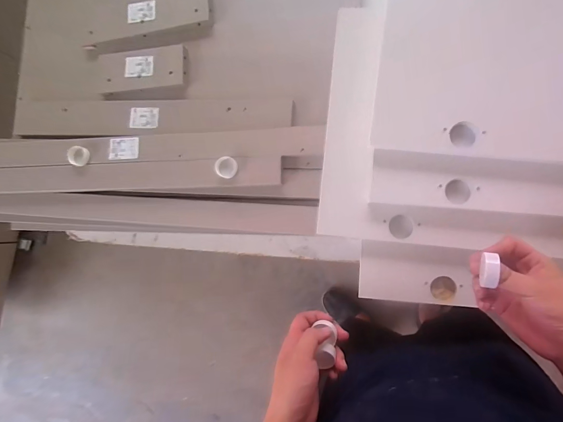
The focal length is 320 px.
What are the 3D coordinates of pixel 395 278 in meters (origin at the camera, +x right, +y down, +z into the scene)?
(0.171, 0.099, 0.457)

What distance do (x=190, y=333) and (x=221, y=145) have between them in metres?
1.00

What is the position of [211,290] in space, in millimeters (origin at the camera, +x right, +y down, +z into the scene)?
(-275, 321, 1339)

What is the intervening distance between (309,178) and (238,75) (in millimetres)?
247

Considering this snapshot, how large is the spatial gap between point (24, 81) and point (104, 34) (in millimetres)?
224

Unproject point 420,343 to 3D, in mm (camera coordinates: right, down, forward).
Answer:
(240, 228, 526)

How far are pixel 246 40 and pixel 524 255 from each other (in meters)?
0.58

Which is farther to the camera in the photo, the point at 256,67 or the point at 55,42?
the point at 55,42

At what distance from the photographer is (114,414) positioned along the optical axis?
1363 millimetres

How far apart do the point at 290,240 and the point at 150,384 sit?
1098 mm

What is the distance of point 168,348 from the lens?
134.3 centimetres

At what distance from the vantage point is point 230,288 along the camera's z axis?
1.34 m

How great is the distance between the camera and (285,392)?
1.142 ft

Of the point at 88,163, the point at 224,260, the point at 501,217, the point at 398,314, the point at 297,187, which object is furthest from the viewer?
the point at 224,260

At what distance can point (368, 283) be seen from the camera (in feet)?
1.51

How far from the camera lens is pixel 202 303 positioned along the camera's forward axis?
1336 mm

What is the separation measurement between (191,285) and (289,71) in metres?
1.00

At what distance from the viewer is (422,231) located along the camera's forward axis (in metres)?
0.44

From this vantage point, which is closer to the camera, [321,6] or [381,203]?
[381,203]

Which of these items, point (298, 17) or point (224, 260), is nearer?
point (298, 17)

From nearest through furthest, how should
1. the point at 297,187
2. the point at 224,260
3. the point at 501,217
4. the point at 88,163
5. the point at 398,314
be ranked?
the point at 501,217, the point at 297,187, the point at 88,163, the point at 398,314, the point at 224,260

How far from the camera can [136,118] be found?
2.153ft

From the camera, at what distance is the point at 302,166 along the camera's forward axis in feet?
1.85
